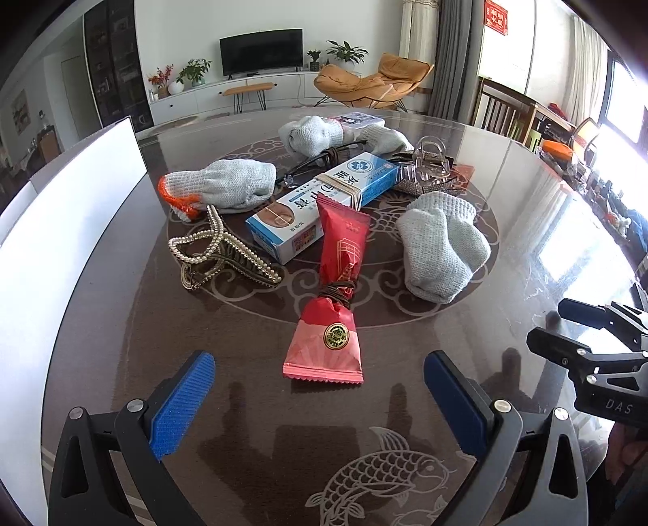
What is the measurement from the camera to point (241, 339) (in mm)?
145

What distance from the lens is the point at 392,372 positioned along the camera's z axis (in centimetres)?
13.2

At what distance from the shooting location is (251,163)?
20.3 cm

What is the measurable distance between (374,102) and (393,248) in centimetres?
175.6

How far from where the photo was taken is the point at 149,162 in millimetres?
325

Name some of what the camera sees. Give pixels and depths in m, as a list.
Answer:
- red snack packet (330,308): 0.128 m
- counter (250,404): 0.121 m

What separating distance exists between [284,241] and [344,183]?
0.075 metres

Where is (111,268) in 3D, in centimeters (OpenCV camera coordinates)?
(-20.0, -1.3, 18.1)

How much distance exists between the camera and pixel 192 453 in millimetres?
101

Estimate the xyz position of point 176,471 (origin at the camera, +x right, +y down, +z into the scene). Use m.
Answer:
(-0.079, 0.107, 0.092)

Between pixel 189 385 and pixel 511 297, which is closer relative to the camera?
pixel 189 385

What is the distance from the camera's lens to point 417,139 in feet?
1.170

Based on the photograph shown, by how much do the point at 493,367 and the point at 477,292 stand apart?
0.201 feet

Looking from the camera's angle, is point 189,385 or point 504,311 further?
point 504,311

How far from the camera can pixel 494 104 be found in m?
1.369

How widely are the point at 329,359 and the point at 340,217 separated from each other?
89 millimetres

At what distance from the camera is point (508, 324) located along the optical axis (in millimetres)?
147

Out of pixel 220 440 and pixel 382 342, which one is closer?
pixel 220 440
